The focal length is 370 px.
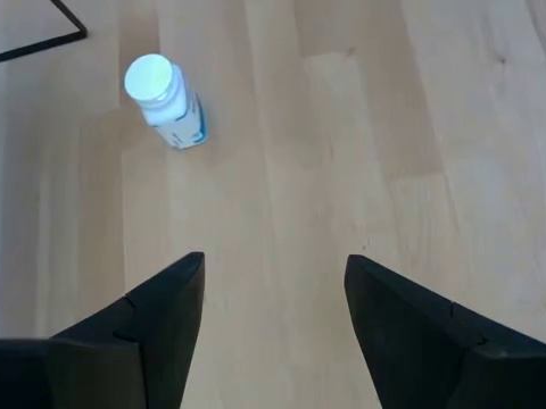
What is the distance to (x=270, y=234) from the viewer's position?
314mm

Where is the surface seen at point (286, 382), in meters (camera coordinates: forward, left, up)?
(0.287, -0.010, -0.139)

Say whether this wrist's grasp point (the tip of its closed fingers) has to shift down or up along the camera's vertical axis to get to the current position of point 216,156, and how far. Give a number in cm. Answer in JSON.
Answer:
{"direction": "up", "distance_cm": 6.5}

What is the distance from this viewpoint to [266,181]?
32.5 cm

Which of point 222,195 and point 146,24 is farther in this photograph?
point 146,24

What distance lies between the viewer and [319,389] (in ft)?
0.927

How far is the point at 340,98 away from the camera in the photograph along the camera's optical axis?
1.089ft

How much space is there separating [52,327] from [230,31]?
0.333 meters

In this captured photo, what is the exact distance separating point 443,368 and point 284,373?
0.816 ft

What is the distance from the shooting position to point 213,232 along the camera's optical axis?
12.68 inches

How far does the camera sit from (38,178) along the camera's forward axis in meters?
0.362

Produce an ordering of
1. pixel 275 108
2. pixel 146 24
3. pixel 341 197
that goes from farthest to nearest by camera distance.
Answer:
pixel 146 24
pixel 275 108
pixel 341 197

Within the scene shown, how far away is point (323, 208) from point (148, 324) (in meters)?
0.258

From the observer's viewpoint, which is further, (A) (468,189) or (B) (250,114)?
(B) (250,114)

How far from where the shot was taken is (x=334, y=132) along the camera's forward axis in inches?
12.83

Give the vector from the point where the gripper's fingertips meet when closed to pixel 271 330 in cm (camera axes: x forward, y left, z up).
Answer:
(18.7, 0.3, -8.2)

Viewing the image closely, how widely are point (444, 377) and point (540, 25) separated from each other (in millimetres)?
366

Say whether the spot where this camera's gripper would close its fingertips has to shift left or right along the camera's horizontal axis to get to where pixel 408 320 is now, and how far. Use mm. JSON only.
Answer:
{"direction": "right", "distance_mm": 25}

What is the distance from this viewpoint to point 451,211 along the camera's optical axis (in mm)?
297

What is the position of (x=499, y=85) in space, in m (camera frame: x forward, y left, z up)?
(0.314, -0.184, 0.097)

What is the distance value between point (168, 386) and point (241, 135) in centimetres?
28.4

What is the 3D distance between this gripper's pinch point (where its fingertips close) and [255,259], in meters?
0.204

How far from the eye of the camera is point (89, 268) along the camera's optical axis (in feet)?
1.089

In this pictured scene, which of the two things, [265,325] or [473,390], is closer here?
[473,390]

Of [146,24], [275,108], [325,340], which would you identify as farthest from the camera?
[146,24]

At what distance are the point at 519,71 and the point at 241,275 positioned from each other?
0.927 ft

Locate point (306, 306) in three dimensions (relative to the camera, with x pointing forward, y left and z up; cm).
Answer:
(29.8, -2.6, -8.2)
